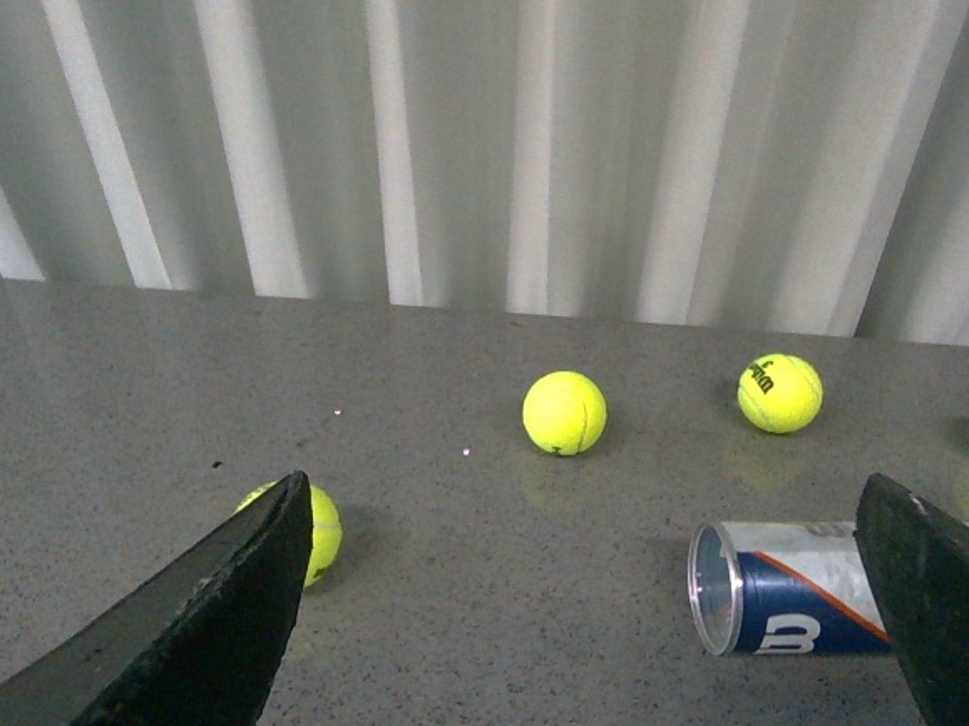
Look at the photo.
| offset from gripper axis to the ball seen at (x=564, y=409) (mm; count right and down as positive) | (29, 226) |
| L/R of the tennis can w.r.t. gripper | right |
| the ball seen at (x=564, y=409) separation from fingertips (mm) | 426 |
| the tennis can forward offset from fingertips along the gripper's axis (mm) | 144 |
